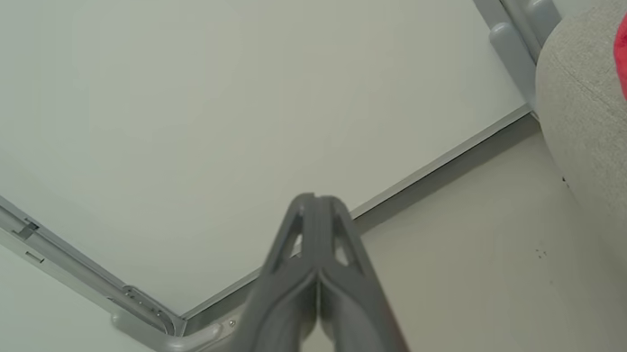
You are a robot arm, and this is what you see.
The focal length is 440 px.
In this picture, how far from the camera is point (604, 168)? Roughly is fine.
approximately 32 centimeters
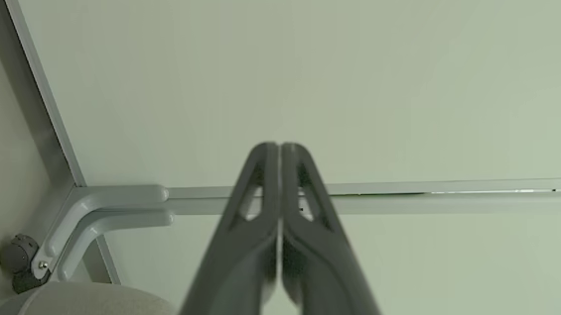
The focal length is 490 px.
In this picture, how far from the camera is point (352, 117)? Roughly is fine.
approximately 81 centimeters
